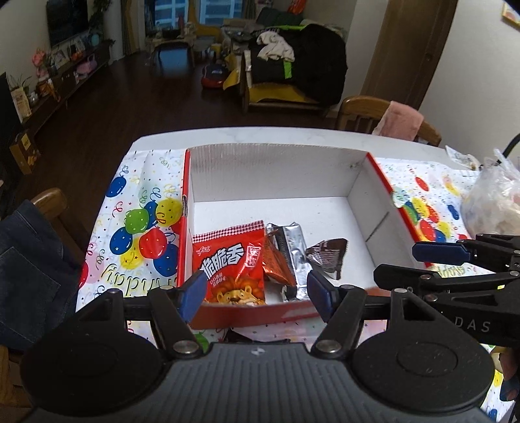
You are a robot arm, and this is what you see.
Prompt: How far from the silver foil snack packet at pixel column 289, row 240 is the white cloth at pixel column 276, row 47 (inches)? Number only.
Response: 68.4

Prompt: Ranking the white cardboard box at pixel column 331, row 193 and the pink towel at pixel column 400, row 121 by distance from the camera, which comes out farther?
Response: pink towel

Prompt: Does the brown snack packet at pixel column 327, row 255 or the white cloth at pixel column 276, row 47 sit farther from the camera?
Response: white cloth

